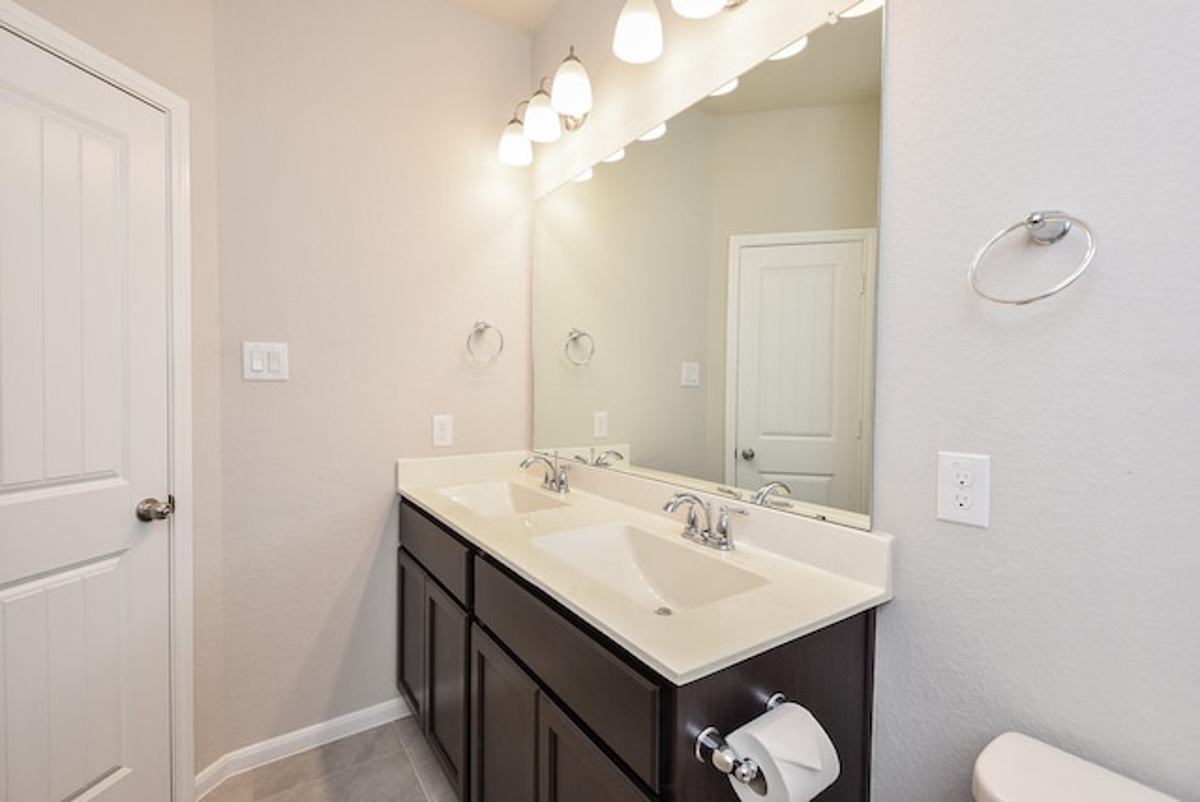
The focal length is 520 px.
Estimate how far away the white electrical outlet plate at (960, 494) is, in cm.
89.8
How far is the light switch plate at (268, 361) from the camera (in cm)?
168.5
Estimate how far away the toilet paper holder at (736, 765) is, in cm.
74.1
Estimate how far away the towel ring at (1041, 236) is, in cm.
78.7
